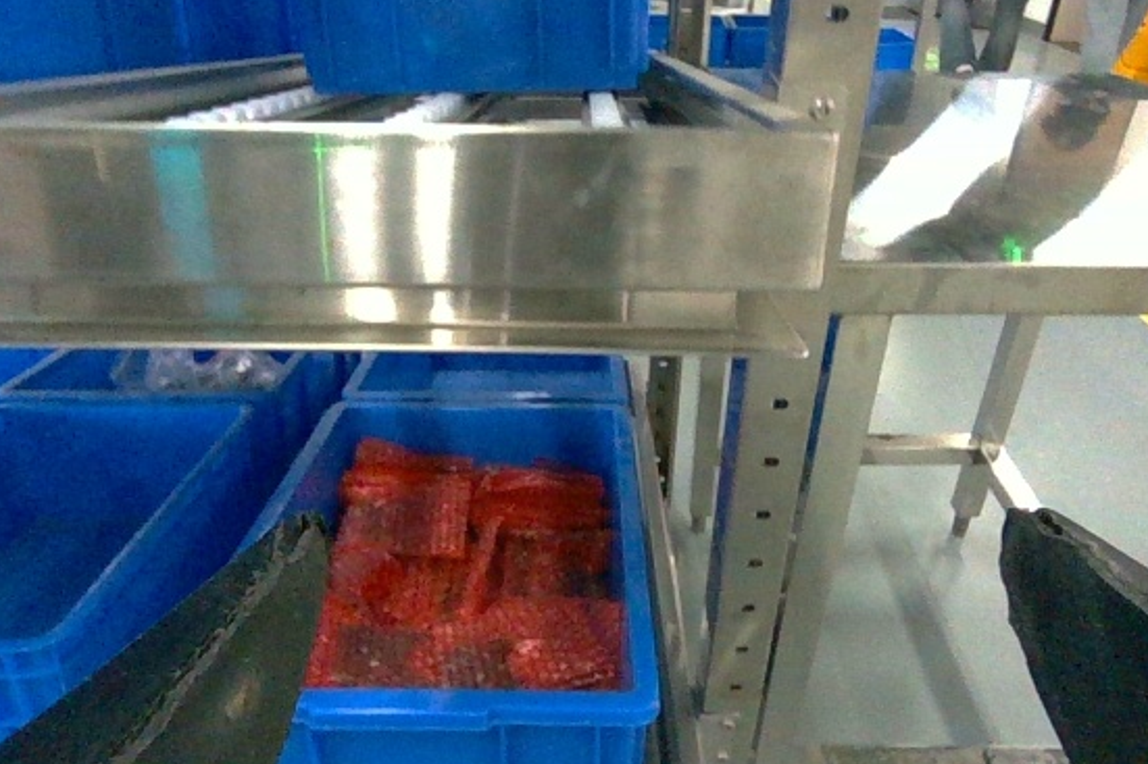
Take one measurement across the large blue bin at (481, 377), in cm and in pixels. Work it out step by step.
Physical size ≈ 34.5 cm
Opposite edges: (353, 376), (626, 380)
Size in the image = √((626 - 353)² + (380 - 376)²) = 273 px
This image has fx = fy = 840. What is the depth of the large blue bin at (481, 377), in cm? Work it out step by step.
Distance from the camera = focal length × physical size / size in the image = 840 × 34.5 / 273 = 106.2 cm
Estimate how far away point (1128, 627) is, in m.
0.08
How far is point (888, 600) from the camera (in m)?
1.33
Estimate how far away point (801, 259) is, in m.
0.36
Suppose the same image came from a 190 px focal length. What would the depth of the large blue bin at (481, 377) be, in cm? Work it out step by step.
Distance from the camera = focal length × physical size / size in the image = 190 × 34.5 / 273 = 24.0 cm
